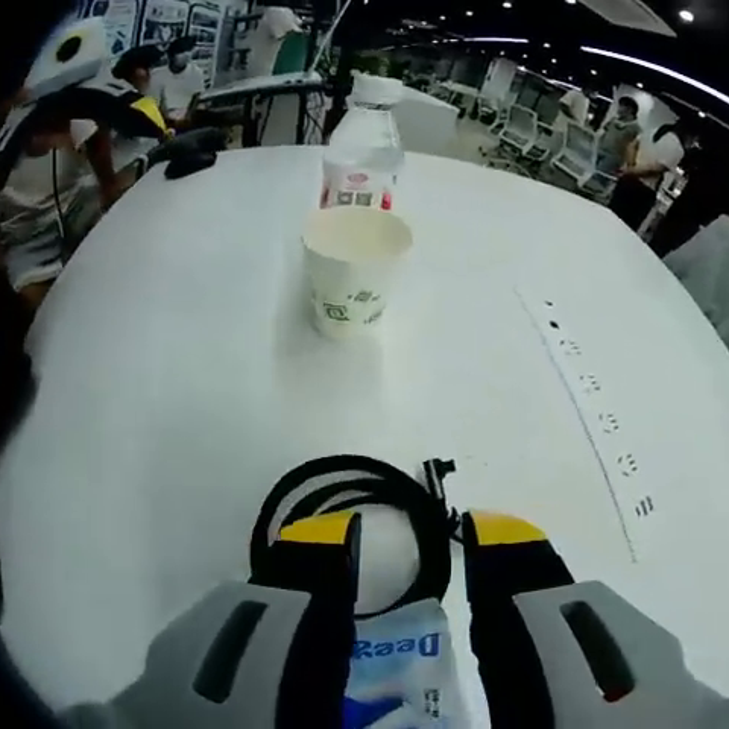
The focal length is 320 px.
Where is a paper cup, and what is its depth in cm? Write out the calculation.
Location: (356, 246)
Endpoints: (310, 277), (398, 264)
Apparent span = √((398 − 310)² + (277 − 264)²) = 89 px
Physical span ≈ 5.3 cm
Depth = focal length × physical span / apparent span = 320 × 5.3 / 89 = 19.1 cm
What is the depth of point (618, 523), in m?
0.195
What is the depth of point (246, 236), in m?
0.303
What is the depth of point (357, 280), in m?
0.181
